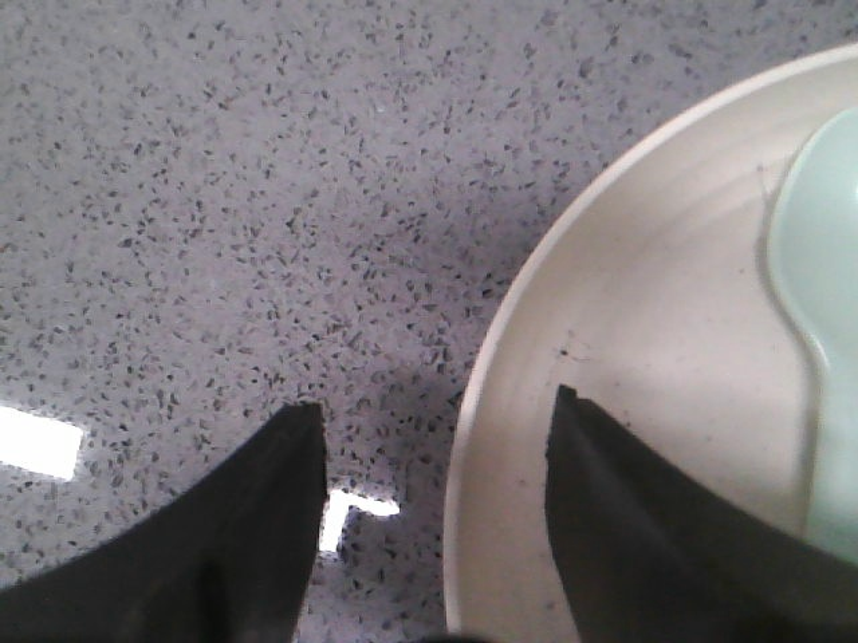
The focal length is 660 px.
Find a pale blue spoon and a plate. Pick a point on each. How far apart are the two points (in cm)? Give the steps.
Pale blue spoon: pixel (814, 220), depth ≈ 14.7 cm
Plate: pixel (641, 307), depth ≈ 15.5 cm
Difference in the image plane ≈ 4.0 cm
Depth difference = 15.5 − 14.7 = 0.8 cm
Straight-line distance = √(difference in the image plane² + depth difference²) = √(4.0² + 0.8²) = 4.1 cm
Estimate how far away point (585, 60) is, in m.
0.171
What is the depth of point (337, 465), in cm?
16.2
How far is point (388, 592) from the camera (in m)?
0.154
